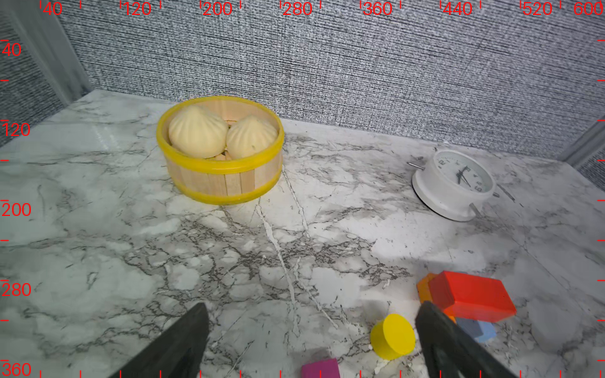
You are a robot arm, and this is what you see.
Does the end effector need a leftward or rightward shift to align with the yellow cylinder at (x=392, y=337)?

Right.

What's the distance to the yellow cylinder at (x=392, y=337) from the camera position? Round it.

7 inches.

